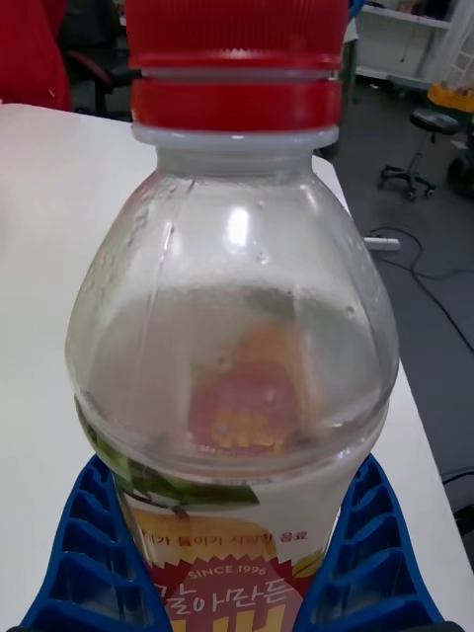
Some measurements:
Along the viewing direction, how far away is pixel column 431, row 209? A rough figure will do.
2.63 m
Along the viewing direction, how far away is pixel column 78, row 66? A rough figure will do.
2.21 m
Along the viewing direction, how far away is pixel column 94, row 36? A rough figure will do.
2.24 m
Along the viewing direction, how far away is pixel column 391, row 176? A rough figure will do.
2.80 m
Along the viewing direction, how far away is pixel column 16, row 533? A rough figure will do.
0.22 m
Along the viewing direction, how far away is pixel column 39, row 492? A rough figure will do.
0.23 m
